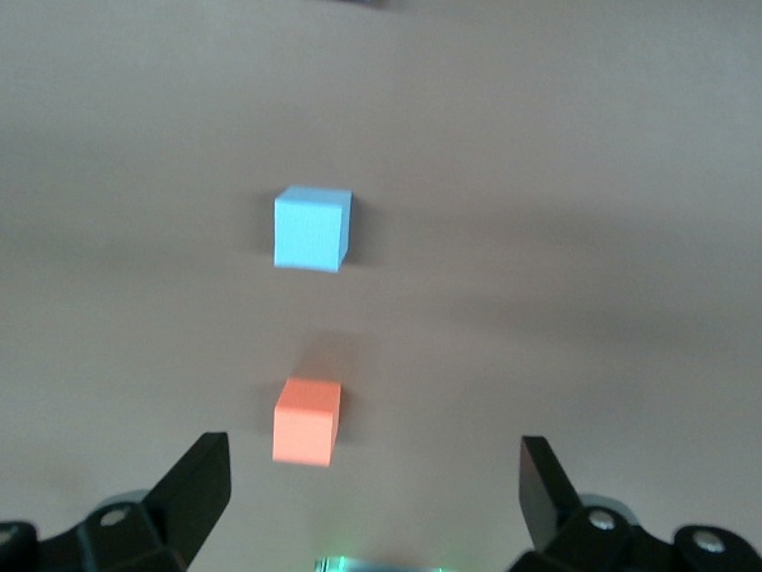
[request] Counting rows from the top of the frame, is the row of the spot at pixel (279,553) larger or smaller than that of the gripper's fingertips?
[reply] Larger.
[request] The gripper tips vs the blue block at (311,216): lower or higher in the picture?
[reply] Lower.
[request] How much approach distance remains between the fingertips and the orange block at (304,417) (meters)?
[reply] 0.329 m.
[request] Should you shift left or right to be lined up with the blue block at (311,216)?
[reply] Left.
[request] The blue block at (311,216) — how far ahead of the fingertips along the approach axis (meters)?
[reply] 0.275 m.
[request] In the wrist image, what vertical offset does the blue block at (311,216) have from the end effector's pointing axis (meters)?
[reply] 0.072 m up.
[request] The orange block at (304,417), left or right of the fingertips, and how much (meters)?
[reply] 0.096 m to the left.
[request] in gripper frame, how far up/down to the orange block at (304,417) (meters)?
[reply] 0.133 m down.
